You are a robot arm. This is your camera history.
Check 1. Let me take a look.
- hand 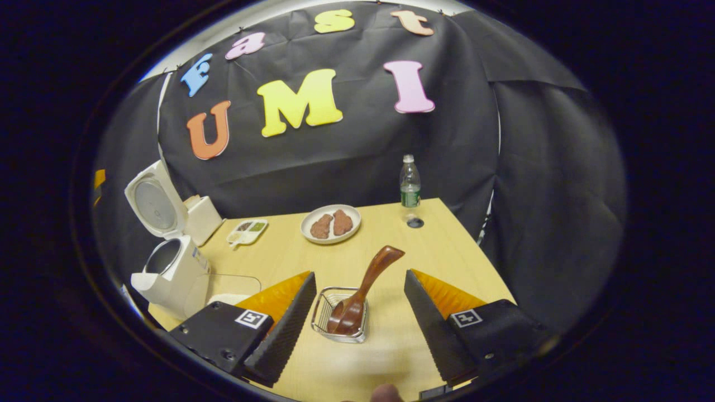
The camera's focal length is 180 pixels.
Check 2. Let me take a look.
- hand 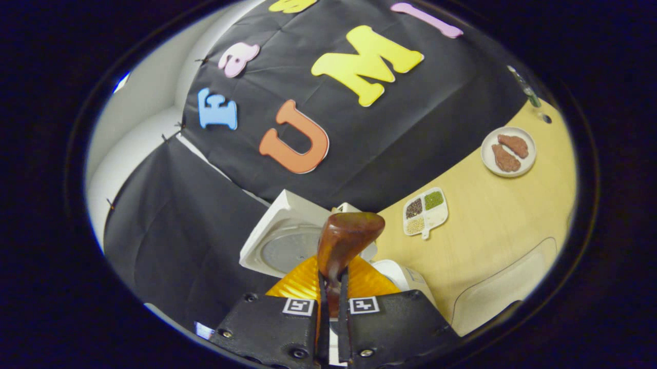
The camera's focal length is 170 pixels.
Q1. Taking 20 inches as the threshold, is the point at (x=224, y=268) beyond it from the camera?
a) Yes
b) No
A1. a) Yes

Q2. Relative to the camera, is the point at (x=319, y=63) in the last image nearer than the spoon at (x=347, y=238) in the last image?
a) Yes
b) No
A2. b) No

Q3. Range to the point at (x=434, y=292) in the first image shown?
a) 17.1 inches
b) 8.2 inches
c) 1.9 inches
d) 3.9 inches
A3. d) 3.9 inches

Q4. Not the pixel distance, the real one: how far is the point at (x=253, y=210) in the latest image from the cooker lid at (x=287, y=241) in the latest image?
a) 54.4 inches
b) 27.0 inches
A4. b) 27.0 inches

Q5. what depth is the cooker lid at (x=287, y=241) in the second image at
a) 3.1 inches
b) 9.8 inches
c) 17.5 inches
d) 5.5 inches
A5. b) 9.8 inches

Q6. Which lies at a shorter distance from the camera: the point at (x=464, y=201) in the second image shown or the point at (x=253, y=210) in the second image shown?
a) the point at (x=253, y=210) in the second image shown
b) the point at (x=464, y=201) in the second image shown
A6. b) the point at (x=464, y=201) in the second image shown

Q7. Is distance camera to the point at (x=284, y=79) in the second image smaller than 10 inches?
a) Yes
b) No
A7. b) No

